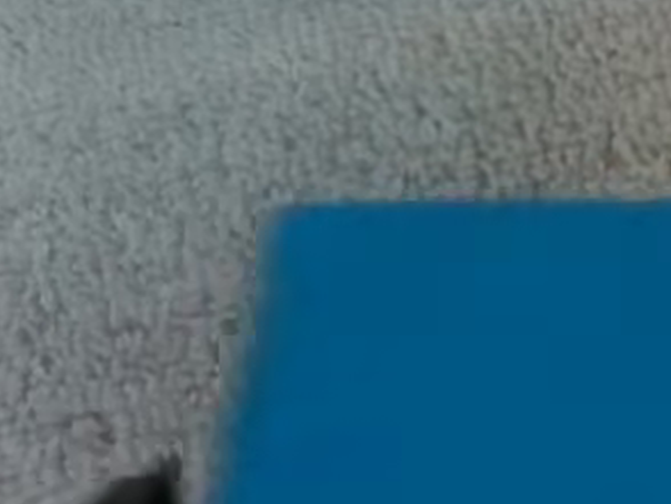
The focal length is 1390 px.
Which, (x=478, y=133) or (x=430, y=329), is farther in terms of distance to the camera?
(x=478, y=133)

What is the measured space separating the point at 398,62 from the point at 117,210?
43 mm

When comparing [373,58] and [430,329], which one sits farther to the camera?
[373,58]

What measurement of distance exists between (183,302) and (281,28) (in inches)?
1.66

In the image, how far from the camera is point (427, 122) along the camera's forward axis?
18.6cm

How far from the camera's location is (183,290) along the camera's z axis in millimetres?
183

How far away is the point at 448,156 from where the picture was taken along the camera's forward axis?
18.4 centimetres

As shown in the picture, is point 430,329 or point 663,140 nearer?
point 430,329

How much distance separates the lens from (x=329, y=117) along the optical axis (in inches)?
7.46

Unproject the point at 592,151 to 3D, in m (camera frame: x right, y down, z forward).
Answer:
(0.034, -0.013, 0.181)

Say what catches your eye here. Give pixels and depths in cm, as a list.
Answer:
- blue cube [528, 452]: 9.2 cm

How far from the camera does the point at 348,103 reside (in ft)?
0.622

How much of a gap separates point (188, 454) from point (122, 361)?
0.62 inches

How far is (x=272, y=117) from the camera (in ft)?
0.627

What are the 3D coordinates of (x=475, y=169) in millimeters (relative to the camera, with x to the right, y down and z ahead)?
(19, -11, 182)

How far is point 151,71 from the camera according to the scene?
19.7 cm

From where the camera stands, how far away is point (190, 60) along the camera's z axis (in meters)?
0.197
